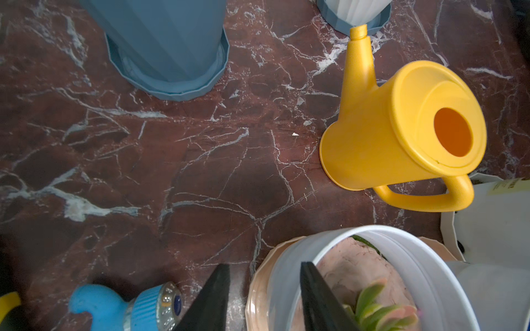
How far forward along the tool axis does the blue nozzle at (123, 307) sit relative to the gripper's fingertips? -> about 3 centimetres
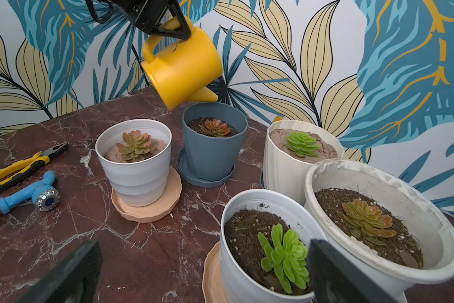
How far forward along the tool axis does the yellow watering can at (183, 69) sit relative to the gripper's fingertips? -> about 26 centimetres
